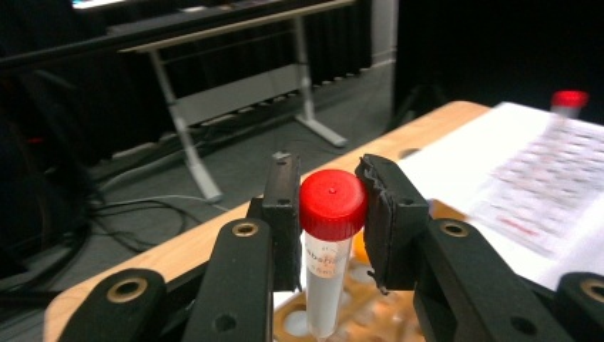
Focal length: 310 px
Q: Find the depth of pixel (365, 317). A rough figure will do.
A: 1 foot
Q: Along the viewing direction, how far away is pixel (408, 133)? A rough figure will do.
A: 2 feet
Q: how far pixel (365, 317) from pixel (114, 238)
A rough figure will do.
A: 5 feet
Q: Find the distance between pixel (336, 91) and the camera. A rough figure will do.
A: 8 feet
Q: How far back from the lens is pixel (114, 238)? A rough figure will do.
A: 4 feet
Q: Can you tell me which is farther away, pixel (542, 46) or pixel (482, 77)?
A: Pixel (482, 77)
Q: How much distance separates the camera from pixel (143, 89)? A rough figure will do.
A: 6 feet
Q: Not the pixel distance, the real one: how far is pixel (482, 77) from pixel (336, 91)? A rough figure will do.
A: 4 feet
